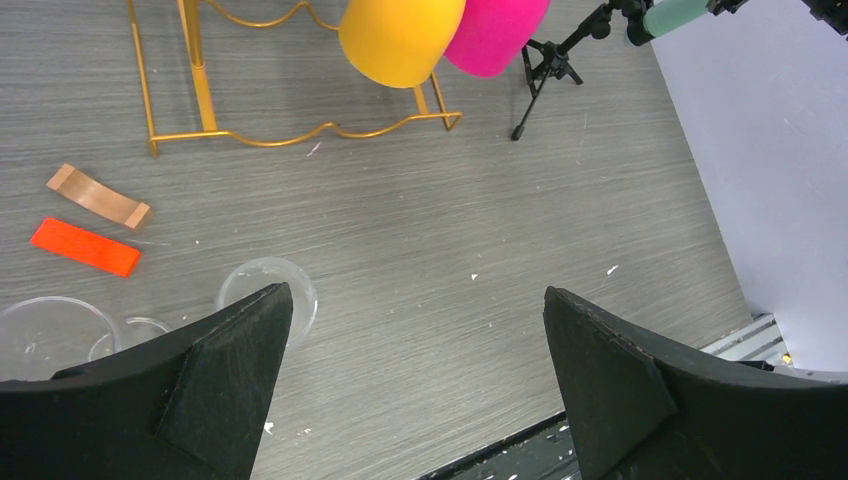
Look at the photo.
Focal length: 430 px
In reality, the orange block @ (63, 239) is 28 millimeters wide.
The orange block @ (63, 239) and the gold rack @ (192, 32) sit about 211 millimeters from each other.
